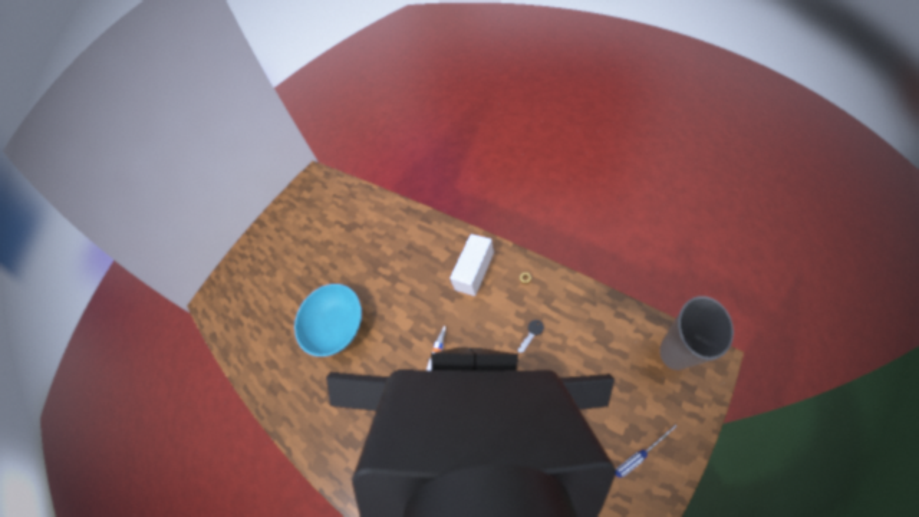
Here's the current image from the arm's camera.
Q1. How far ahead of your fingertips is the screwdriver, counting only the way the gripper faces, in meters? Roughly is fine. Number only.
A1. 0.13

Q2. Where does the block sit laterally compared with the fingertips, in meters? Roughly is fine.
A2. 0.02 right

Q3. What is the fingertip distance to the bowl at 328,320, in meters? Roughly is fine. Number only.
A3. 0.43

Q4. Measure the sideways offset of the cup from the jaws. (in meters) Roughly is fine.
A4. 0.33 right

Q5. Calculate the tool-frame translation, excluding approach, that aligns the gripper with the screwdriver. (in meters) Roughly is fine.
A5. 0.22 right; 0.23 down

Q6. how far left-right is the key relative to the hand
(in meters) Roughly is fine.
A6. 0.11 right

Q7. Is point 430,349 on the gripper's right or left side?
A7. left

